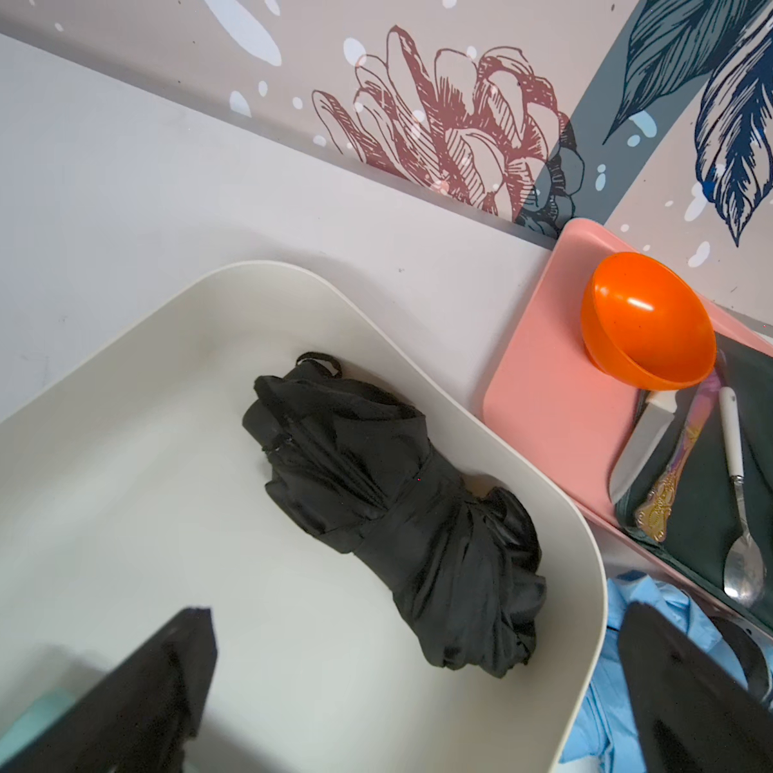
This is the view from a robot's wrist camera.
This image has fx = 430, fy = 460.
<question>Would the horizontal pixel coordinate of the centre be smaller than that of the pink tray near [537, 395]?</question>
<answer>yes</answer>
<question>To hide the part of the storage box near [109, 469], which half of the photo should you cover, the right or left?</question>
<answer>left</answer>
